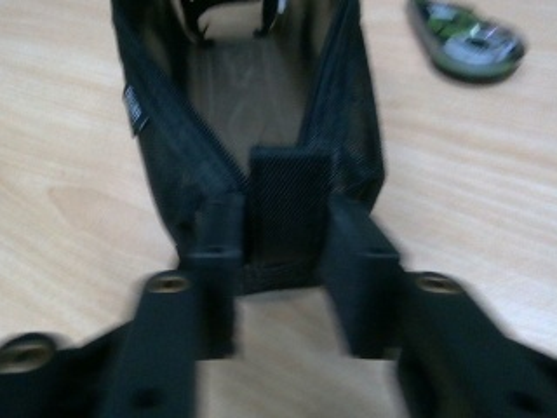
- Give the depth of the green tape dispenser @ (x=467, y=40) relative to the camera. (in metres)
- ~0.232 m
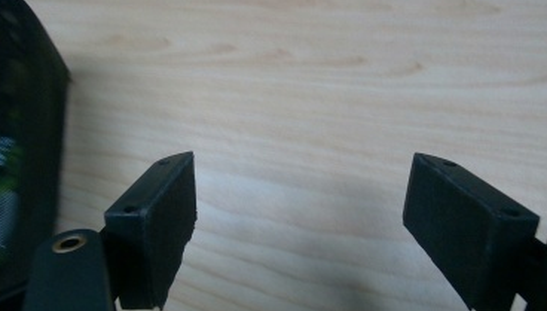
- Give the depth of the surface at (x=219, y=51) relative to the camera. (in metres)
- ~0.216 m
